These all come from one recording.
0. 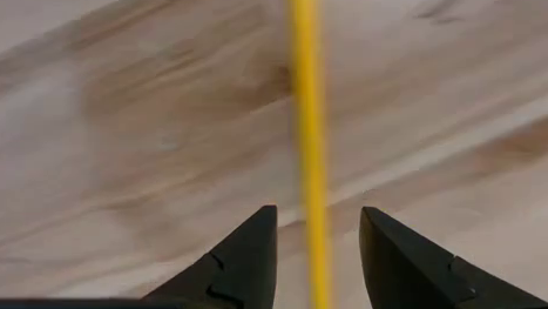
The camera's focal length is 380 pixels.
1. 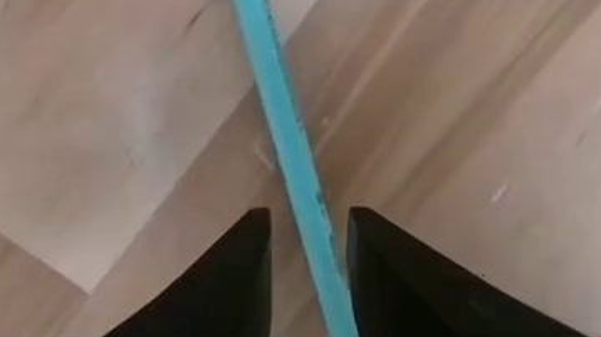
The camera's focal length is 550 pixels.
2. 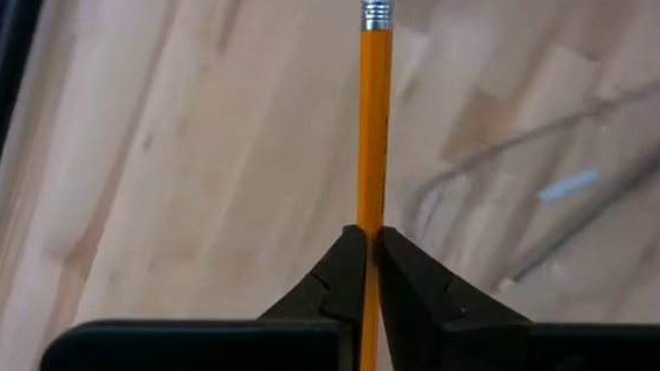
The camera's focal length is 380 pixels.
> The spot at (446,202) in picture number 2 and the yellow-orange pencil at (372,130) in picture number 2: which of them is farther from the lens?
Of the pair the spot at (446,202) in picture number 2 and the yellow-orange pencil at (372,130) in picture number 2, the one farther out is the spot at (446,202) in picture number 2.
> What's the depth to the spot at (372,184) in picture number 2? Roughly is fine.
Judging by eye, the spot at (372,184) in picture number 2 is 97 mm from the camera.
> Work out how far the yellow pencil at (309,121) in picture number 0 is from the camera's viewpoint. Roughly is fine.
The camera sees the yellow pencil at (309,121) in picture number 0 at a depth of 125 mm.
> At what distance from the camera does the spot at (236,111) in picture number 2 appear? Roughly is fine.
Measured from the camera, the spot at (236,111) in picture number 2 is 291 mm away.
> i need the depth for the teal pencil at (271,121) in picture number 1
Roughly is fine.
The range from the camera to the teal pencil at (271,121) in picture number 1 is 127 mm.
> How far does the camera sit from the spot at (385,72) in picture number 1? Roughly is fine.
The spot at (385,72) in picture number 1 has a depth from the camera of 131 mm.
